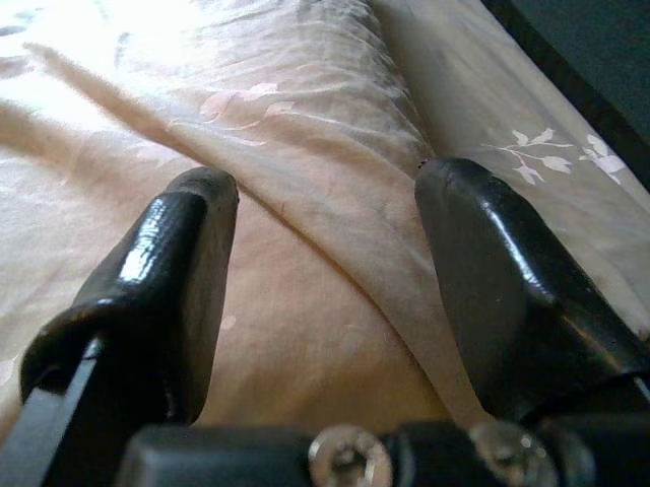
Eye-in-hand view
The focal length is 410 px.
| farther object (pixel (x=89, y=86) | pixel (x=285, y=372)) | pixel (x=89, y=86) |
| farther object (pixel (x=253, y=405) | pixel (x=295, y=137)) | pixel (x=295, y=137) |
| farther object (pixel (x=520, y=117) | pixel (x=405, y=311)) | pixel (x=520, y=117) |
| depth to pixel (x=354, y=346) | 125 millimeters |
